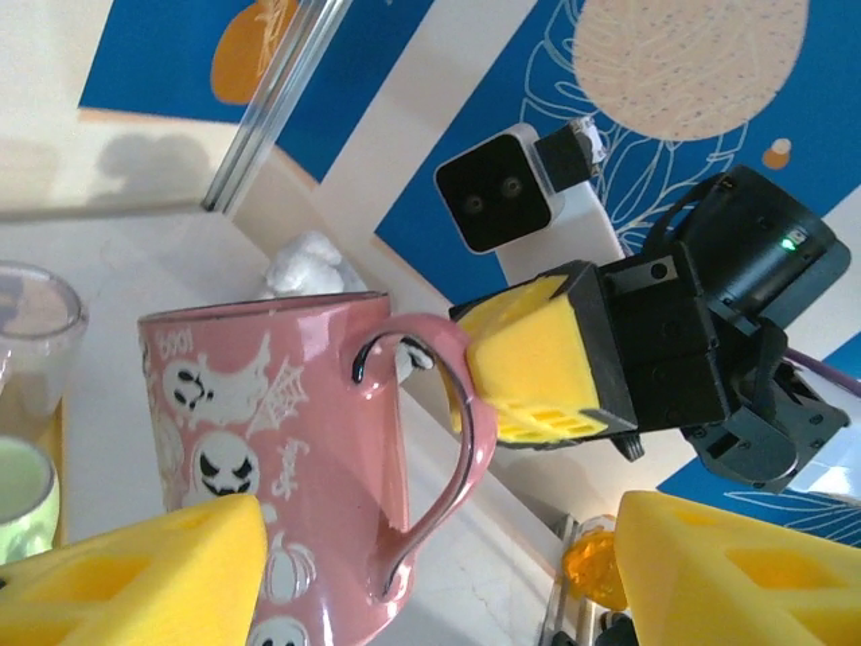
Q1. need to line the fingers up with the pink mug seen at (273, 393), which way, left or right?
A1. Left

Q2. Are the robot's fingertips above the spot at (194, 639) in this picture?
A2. Yes

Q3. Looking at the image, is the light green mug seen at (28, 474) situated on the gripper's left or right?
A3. Left

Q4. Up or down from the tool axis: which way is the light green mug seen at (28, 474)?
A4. Down

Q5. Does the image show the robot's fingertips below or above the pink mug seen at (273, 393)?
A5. Below

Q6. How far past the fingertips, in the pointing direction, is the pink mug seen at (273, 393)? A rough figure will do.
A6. 56 millimeters

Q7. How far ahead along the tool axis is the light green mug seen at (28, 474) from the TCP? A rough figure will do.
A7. 153 millimeters

